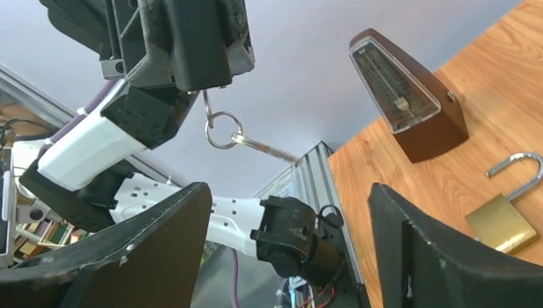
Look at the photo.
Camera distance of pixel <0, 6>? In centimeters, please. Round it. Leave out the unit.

63

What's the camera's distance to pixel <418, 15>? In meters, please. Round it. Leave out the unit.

0.65

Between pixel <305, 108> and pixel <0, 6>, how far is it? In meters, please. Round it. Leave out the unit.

0.54

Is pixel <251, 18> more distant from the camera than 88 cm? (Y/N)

N

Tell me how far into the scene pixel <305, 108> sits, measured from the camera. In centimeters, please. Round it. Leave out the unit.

75

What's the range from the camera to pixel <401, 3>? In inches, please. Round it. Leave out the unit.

25

